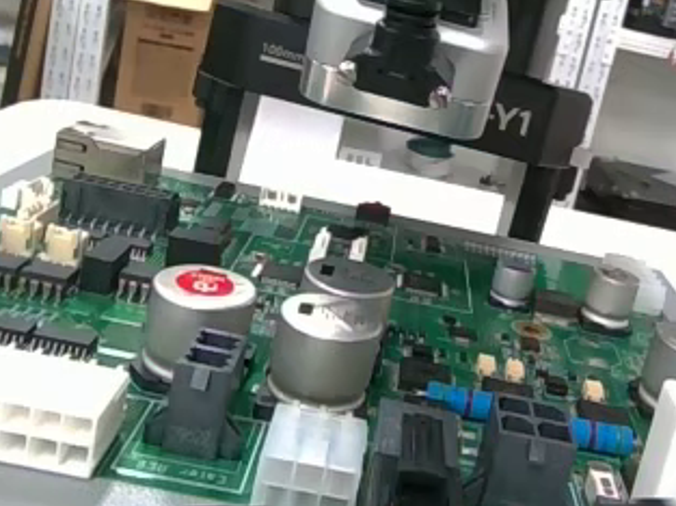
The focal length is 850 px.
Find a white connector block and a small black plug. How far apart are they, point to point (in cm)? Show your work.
White connector block: at (26, 411), depth ≈ 12.0 cm
Small black plug: at (413, 498), depth ≈ 11.4 cm
Offset in the image plane ≈ 5.6 cm
Depth offset = 12.0 - 11.4 = 0.6 cm
Distance = sqrt(offset in the image plane^2 + depth offset^2) = sqrt(5.6^2 + 0.6^2) = 5.6 cm
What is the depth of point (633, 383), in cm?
18.7
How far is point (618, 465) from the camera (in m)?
0.157
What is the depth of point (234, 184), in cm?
25.6
